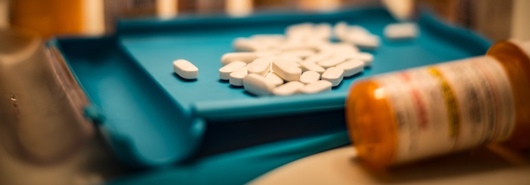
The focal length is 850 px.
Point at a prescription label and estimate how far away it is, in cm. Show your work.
Location: (449, 106)
Edge pixels: (395, 117), (511, 95)
Span in the image = sqrt((511 - 395)^2 + (117 - 95)^2) = 118 px
Actual span: about 5.2 cm
Depth = focal length * actual span / span in the image = 850 * 5.2 / 118 = 37.5 cm
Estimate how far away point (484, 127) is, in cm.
37.6
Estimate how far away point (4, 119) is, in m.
0.428
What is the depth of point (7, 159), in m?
0.390
